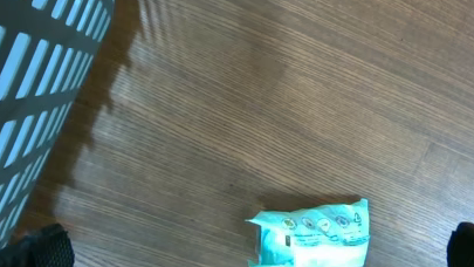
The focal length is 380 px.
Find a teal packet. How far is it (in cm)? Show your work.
Location: (314, 239)
Edge pixels: (257, 246), (367, 243)
Apparent size = √((367 - 257)² + (246 - 243)²) = 110 px
True size ≈ 9.7 cm
Depth = focal length × true size / apparent size = 380 × 9.7 / 110 = 33.5 cm
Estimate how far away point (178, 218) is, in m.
0.334
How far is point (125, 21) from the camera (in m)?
0.321
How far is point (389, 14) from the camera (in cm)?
35.8
